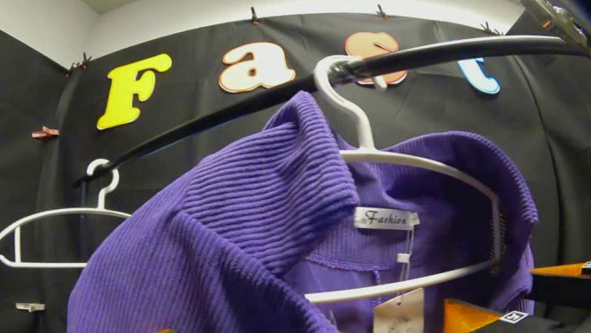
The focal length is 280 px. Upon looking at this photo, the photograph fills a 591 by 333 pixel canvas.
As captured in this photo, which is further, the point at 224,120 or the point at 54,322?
the point at 54,322

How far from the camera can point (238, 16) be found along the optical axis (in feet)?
3.266

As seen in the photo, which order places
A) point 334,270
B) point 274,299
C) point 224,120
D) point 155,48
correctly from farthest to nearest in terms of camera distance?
1. point 155,48
2. point 224,120
3. point 334,270
4. point 274,299

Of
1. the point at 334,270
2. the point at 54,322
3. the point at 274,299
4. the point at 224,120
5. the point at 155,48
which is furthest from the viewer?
the point at 155,48

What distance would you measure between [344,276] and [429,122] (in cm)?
70.4

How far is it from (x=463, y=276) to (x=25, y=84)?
1.362 metres

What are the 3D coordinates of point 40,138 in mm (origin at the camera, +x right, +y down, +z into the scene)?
(-965, -169, 735)

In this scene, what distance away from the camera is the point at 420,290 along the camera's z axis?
0.576 feet

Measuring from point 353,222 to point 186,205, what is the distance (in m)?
0.113

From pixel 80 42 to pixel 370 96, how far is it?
82.15 inches

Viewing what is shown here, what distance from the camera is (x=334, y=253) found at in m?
0.180

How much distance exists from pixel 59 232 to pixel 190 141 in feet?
1.934

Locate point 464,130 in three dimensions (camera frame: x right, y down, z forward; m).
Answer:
(0.508, -0.135, 0.716)

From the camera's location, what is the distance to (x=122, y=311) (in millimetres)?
107

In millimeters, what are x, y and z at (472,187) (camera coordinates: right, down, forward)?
(147, 14, 194)

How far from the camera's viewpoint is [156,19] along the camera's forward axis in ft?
4.921

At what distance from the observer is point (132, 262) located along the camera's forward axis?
121mm

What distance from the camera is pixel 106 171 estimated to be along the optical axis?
367mm

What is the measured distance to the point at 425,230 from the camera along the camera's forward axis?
7.65 inches

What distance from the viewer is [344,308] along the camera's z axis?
173 mm

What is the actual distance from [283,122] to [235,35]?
0.951m

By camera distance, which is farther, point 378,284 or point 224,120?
point 224,120

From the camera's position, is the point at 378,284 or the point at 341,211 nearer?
the point at 341,211
